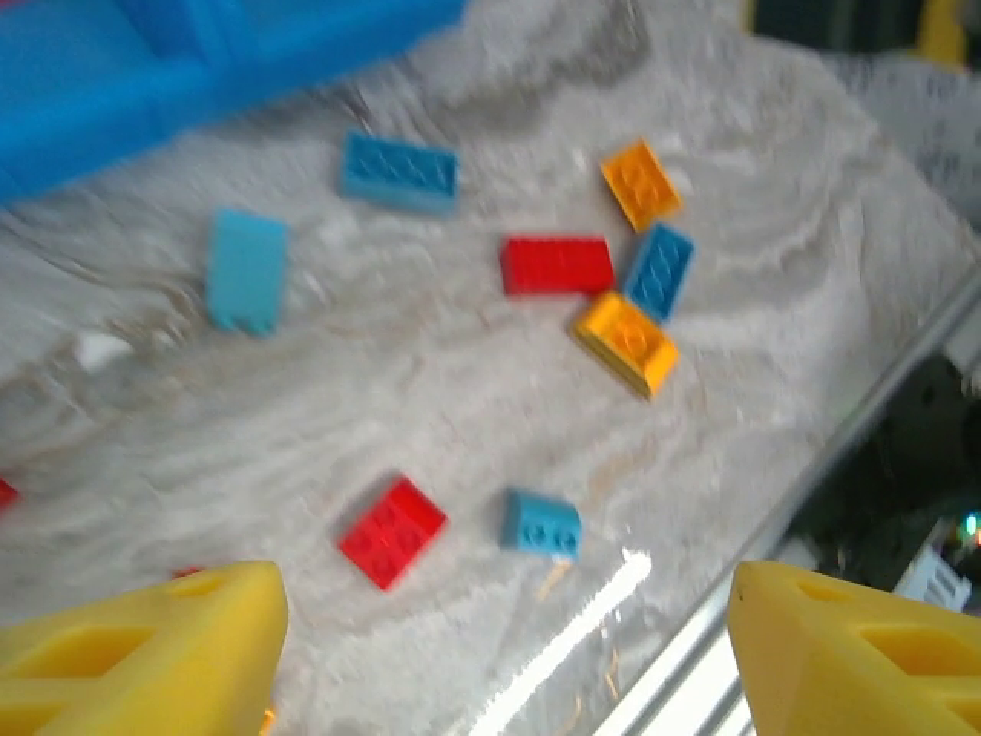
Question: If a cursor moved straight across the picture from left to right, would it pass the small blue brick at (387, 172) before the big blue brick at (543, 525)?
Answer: yes

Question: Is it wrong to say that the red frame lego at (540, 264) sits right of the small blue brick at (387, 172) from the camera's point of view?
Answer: no

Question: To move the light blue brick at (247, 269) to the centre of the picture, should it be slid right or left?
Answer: right

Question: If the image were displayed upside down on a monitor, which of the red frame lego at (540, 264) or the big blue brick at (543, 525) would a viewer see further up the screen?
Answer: the big blue brick

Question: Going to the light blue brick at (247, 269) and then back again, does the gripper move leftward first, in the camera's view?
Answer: yes

